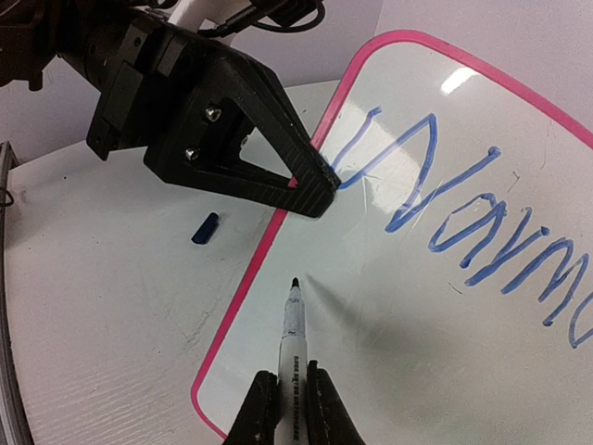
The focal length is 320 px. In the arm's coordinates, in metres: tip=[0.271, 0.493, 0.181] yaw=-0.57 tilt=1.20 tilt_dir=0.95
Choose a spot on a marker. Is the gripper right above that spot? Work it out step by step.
Marker: at (291, 430)
Going straight down, the gripper lands at: (296, 382)
Gap right in the image ≈ -0.003 m
Gap up in the image ≈ -0.017 m
Image right, in the arm's axes = (cos(yaw), sin(yaw)) = (cos(-0.57), sin(-0.57)) = (0.842, -0.540)
Image up, in the arm's axes = (-sin(yaw), cos(yaw)) = (0.540, 0.842)
Move = gap right × image right + gap up × image up = -0.003 × (0.842, -0.540) + (-0.017) × (0.540, 0.842) = (-0.012, -0.013) m
Target = tip + move = (0.271, 0.493) + (-0.012, -0.013) = (0.259, 0.480) m
Distance to move = √((-0.012)² + (-0.013)²) = 0.018 m
Lined up (within 0.02 m)? 0.018 < 0.02, so yes
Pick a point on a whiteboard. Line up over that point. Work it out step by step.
Whiteboard: at (443, 273)
Going straight down, the gripper lands at: (296, 382)
Gap right in the image ≈ 0.063 m
Gap up in the image ≈ 0.041 m
Image right, in the arm's axes = (cos(yaw), sin(yaw)) = (cos(-0.57), sin(-0.57)) = (0.842, -0.540)
Image up, in the arm's axes = (-sin(yaw), cos(yaw)) = (0.540, 0.842)
Move = gap right × image right + gap up × image up = 0.063 × (0.842, -0.540) + 0.041 × (0.540, 0.842) = (0.075, 0.001) m
Target = tip + move = (0.271, 0.493) + (0.075, 0.001) = (0.346, 0.494) m
Distance to move = √(0.075² + 0.001²) = 0.075 m
Lined up before moving (within 0.02 m)? 0.075 ≥ 0.02, so no
